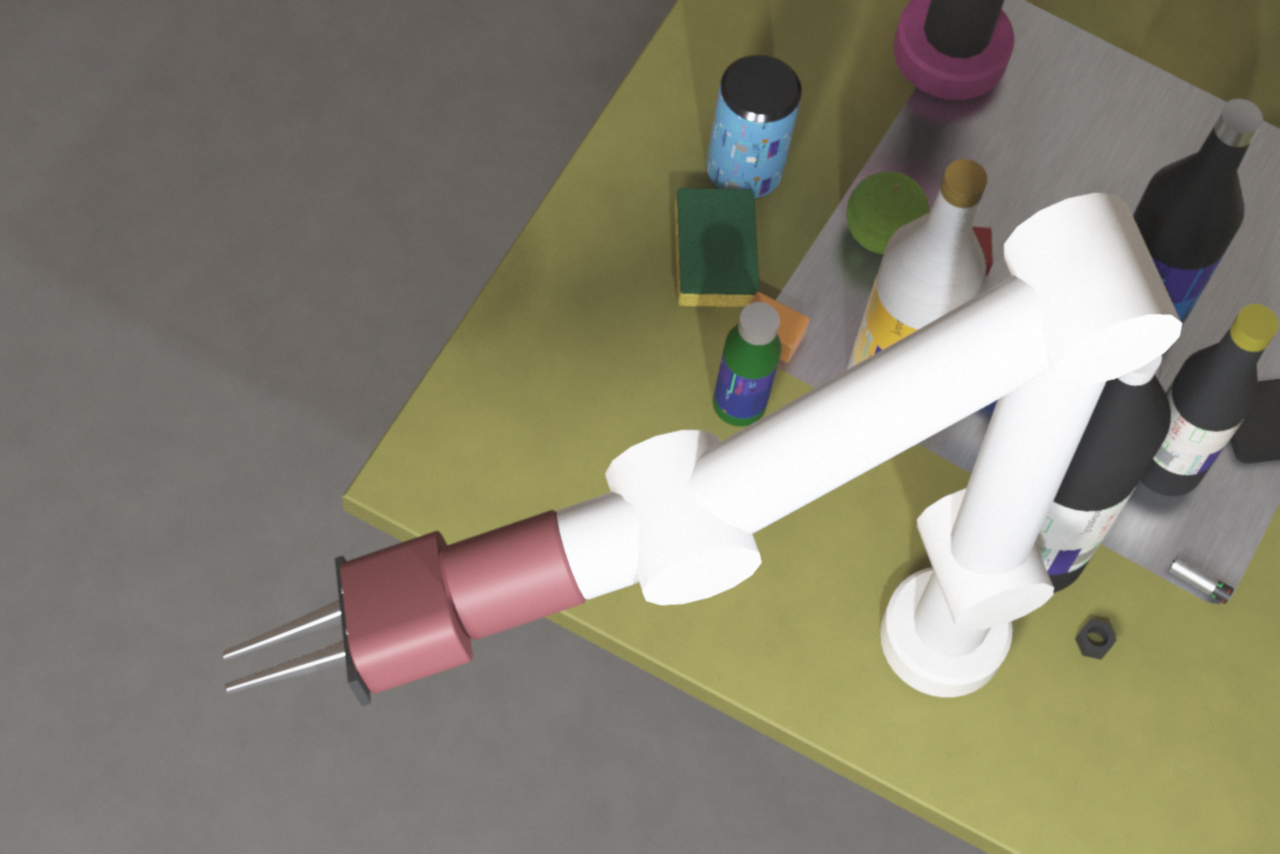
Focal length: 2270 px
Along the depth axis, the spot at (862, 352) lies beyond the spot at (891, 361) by 0.50 metres.
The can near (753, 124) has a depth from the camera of 1.81 metres.
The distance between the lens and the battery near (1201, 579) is 1.77 metres.
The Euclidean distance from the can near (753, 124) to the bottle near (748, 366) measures 0.21 metres.
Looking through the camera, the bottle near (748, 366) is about 1.73 metres away.
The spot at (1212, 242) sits 1.71 metres from the camera.
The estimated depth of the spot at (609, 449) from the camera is 1.80 metres.
